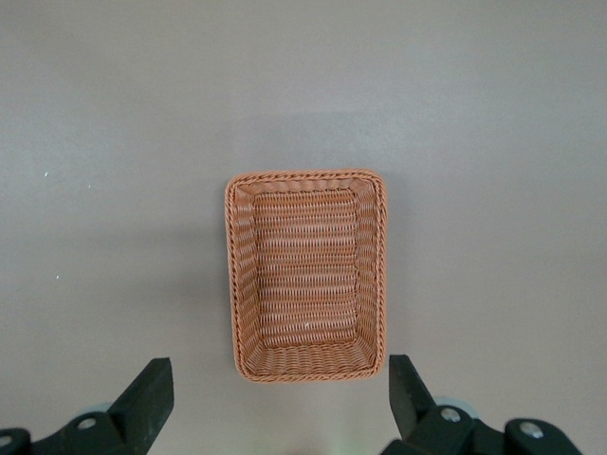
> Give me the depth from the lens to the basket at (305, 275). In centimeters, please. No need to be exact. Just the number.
64
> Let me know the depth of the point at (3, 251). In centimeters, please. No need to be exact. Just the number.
63
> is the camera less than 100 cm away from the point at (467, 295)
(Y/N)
Y
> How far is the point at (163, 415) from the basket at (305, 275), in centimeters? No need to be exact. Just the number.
50
